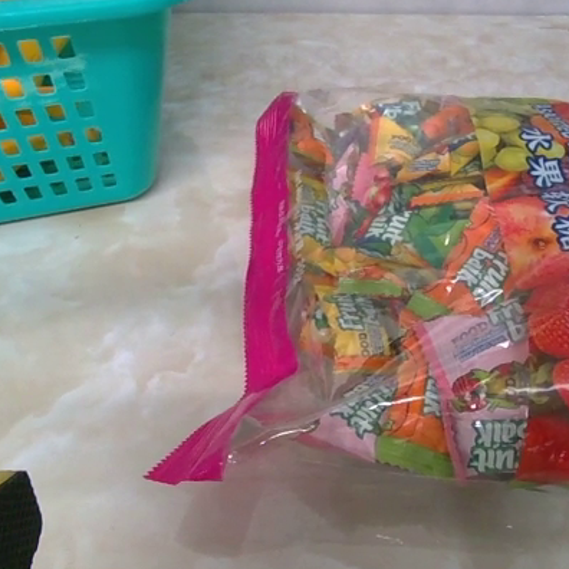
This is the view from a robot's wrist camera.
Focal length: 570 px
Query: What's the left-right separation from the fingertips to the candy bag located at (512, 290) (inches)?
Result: 2.4 in right.
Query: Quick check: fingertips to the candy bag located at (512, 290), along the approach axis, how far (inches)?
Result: 3.4 in.
